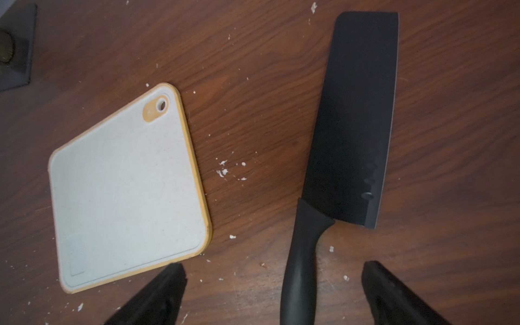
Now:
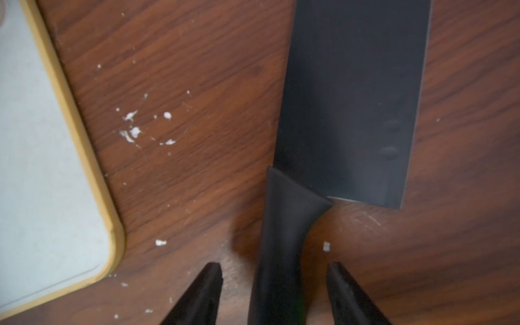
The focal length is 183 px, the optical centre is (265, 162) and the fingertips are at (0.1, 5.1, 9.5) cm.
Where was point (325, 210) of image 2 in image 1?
[330, 225]
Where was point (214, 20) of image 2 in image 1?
[273, 116]
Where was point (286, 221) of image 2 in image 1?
[306, 230]
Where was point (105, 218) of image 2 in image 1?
[204, 219]
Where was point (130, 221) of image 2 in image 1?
[216, 222]
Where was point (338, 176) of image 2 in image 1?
[338, 206]
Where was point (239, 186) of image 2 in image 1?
[280, 207]
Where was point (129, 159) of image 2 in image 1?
[220, 186]
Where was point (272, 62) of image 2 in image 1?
[304, 139]
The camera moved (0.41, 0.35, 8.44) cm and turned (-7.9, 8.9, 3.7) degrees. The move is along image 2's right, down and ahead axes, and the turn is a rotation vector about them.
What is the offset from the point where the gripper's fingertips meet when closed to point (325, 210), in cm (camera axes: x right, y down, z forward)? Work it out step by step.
Same point in image 1: (330, 225)
Lens distortion: small
With the camera's turn undone = (330, 225) rotated by (7.9, -8.9, -3.7) degrees = (301, 193)
Disparity in x = 301 - 325 = -24 px
Pixels from centre = 301 - 265 = 36 px
Depth = (focal length * move right - pixels from centre * move ahead) / disparity = (183 * 0.41 - 36 * 8.44) / (-24) = (75.03 - 303.84) / (-24) = -228.81 / (-24) = 9.5 cm
Right of the camera ~ 3.2 cm
Down from the camera ~ 2.3 cm
From the fingertips = (right, down, depth) - fingertips = (3.2, 2.3, 9.5) - (0.1, 5.1, 9.5) = (3.1, -2.8, 0.0) cm
Would closing now pinch that exact spot? no
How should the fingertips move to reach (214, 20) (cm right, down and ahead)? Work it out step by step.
Same point in image 1: (273, 116)
Lens distortion: small
With the camera's turn undone = (273, 116) rotated by (7.9, -8.9, -3.7) degrees = (240, 88)
Disparity in y = 88 - 20 = 68 px
Pixels from centre = 88 - 162 = -74 px
Depth = (focal length * move down - pixels from centre * move ahead) / disparity = (183 * 0.35 - (-74) * 8.44) / 68 = (64.05 - (-624.56)) / 68 = 688.61 / 68 = 10.1 cm
Right of the camera ~ -2.8 cm
Down from the camera ~ -7.4 cm
From the fingertips = (right, down, depth) - fingertips = (-2.8, -7.4, 10.1) - (0.1, 5.1, 9.5) = (-2.9, -12.5, 0.6) cm
Would closing now pinch that exact spot? no
